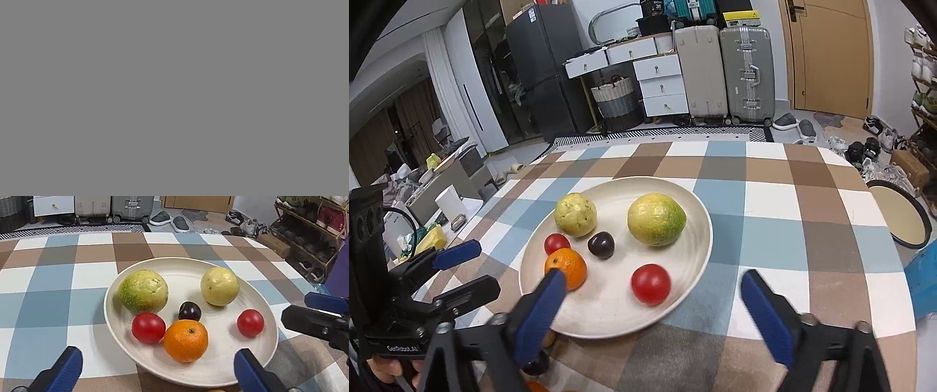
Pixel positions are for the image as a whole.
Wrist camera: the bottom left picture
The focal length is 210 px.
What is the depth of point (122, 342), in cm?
18.7
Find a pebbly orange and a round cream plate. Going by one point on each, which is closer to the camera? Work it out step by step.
Pebbly orange: pixel (186, 340), depth ~ 17.4 cm
Round cream plate: pixel (262, 347), depth ~ 20.3 cm
Depths: 17.4 < 20.3
Answer: pebbly orange
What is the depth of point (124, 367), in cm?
18.3
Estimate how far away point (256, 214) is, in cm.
202.1
